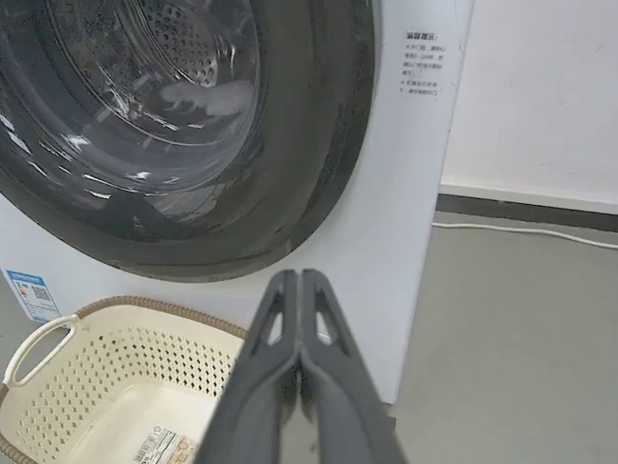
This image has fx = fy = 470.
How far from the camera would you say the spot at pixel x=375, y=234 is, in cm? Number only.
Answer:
47.1
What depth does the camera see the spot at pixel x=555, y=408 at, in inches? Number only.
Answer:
25.8
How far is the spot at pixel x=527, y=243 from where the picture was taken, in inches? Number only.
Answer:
38.0
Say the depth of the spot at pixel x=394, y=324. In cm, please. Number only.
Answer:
53.6
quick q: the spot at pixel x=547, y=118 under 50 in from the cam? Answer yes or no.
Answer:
yes
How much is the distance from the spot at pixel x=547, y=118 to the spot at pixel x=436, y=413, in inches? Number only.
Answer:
23.2
